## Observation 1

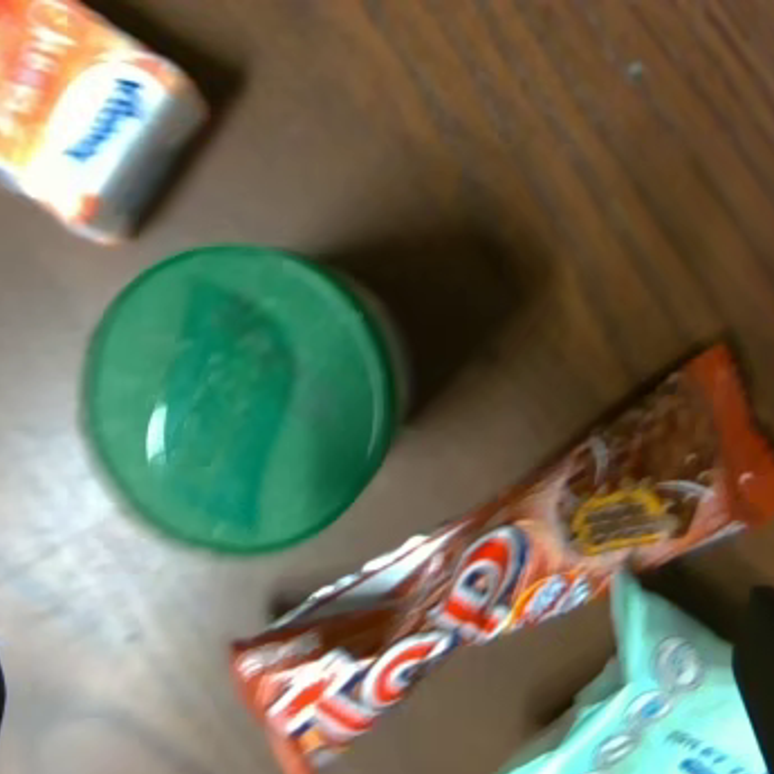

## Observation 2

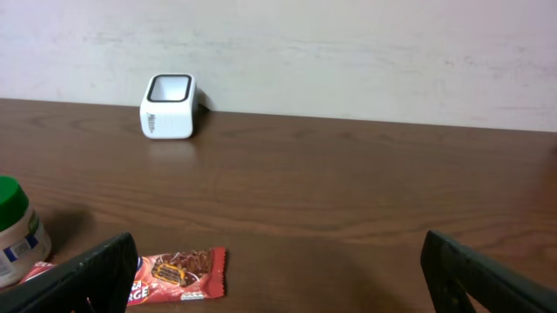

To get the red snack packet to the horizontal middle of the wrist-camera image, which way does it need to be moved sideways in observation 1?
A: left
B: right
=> A
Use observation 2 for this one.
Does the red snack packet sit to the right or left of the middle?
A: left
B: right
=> A
